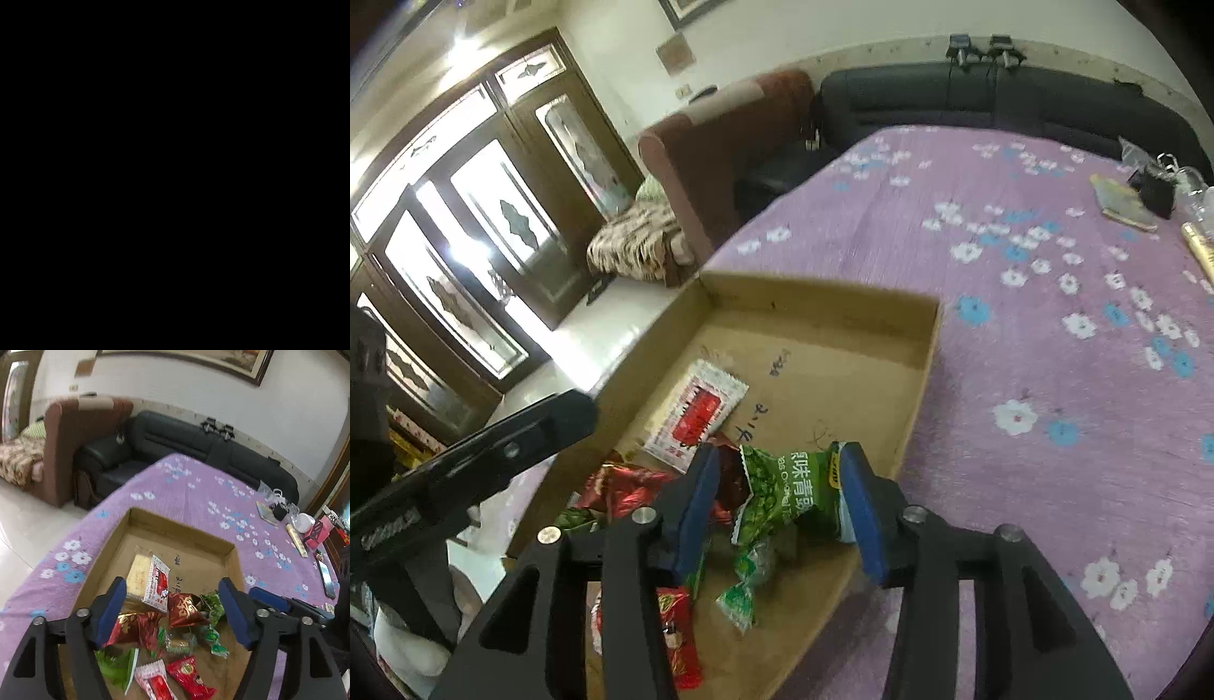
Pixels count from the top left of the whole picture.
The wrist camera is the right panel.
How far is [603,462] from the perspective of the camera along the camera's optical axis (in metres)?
0.226

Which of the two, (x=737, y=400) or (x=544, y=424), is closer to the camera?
(x=544, y=424)

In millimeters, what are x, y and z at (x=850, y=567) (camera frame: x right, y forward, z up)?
(27, 109, -79)

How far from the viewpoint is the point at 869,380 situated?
19.7cm

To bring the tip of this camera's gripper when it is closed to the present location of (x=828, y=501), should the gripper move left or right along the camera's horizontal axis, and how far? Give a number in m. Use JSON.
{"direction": "right", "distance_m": 0.020}

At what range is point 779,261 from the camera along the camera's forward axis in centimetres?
30.7

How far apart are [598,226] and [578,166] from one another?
24.90 inches

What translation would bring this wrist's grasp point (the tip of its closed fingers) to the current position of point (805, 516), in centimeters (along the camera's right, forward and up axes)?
(1.1, 1.3, -3.4)

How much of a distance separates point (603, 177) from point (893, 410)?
332.2cm

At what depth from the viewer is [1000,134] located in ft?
1.212

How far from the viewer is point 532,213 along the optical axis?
199.8 centimetres

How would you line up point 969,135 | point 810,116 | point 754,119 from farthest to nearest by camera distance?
point 810,116 → point 754,119 → point 969,135

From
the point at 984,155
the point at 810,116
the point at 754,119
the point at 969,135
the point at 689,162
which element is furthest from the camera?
the point at 810,116

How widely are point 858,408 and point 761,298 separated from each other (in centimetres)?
11.7

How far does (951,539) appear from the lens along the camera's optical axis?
6.3cm

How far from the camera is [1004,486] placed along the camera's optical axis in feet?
0.431

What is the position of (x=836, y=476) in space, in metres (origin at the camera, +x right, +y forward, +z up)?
(0.026, 0.145, -0.051)

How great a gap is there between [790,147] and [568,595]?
1620 millimetres

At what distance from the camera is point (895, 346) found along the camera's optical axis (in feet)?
0.664

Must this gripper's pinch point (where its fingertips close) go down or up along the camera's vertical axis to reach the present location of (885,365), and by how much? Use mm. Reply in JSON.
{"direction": "up", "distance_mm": 36}

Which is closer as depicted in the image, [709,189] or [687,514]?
[687,514]

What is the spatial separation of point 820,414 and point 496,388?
10.316 ft

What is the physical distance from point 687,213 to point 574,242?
1.962 m

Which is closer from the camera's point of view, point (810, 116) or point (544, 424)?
point (544, 424)

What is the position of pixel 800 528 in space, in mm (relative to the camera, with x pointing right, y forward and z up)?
(10, 152, -82)

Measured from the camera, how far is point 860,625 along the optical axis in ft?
0.382

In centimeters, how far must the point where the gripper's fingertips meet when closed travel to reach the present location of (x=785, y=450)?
5.7
